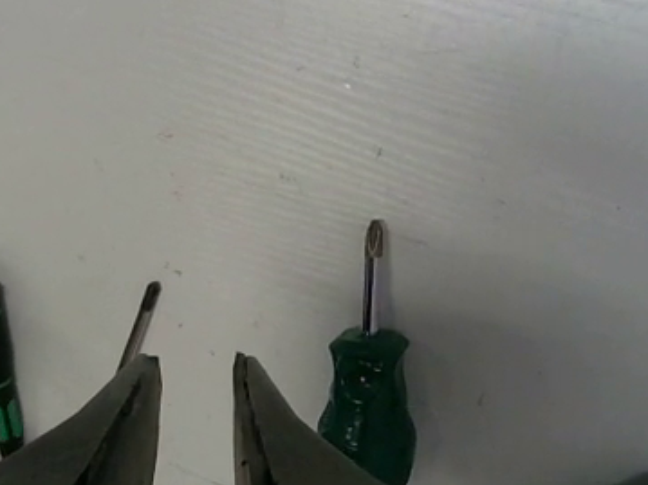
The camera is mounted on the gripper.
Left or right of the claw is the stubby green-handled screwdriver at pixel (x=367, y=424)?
right

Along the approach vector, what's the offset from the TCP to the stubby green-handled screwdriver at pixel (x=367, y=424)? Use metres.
0.033 m

